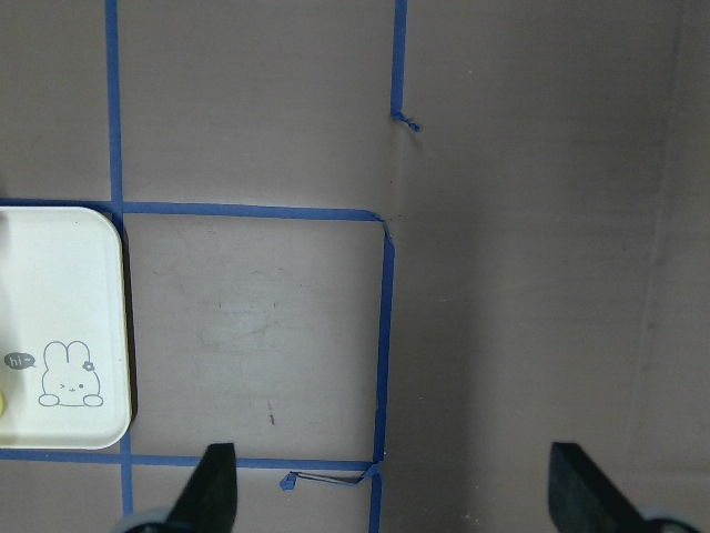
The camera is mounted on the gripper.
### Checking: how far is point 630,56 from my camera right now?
~43.4 cm

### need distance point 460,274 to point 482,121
~13.4 cm

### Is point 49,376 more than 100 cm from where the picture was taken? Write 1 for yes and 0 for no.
0

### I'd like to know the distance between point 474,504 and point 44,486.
~41.4 cm

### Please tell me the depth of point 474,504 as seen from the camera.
~49.9 cm

